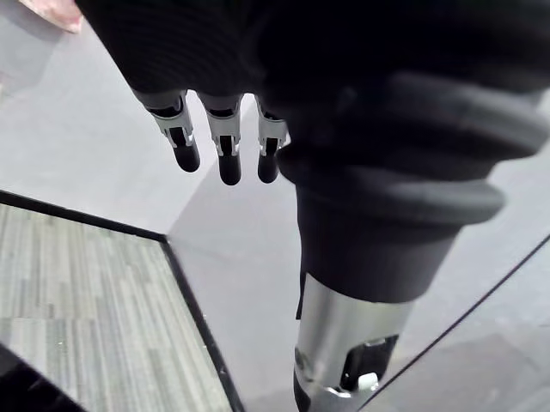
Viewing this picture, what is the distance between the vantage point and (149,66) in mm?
67

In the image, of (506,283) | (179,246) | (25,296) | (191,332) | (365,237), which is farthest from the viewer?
(179,246)

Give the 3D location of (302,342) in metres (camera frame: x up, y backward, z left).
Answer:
(-0.041, -0.083, -0.007)

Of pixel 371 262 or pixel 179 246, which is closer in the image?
pixel 371 262

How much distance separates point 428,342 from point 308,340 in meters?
0.66

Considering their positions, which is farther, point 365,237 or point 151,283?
point 151,283

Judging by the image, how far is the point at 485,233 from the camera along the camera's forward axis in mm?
579

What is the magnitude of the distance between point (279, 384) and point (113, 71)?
1177 mm

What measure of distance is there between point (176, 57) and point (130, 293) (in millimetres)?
1081

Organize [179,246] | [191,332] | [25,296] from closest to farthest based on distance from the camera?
[25,296] → [191,332] → [179,246]

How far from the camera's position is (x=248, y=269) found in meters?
0.99

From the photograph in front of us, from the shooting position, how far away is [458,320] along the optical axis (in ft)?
1.87

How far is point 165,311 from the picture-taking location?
97.8 cm

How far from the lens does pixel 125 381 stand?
688mm

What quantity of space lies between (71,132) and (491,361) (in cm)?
139.4

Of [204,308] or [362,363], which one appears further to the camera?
[204,308]

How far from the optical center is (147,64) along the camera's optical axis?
0.07 meters

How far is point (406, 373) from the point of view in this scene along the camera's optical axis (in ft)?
1.98

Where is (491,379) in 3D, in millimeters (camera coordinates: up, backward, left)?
(-331, -514, -421)

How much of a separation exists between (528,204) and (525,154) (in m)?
0.69

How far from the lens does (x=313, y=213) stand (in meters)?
0.07

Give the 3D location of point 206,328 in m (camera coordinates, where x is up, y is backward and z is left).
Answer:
(-0.450, -1.025, 0.295)

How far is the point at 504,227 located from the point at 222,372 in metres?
0.92
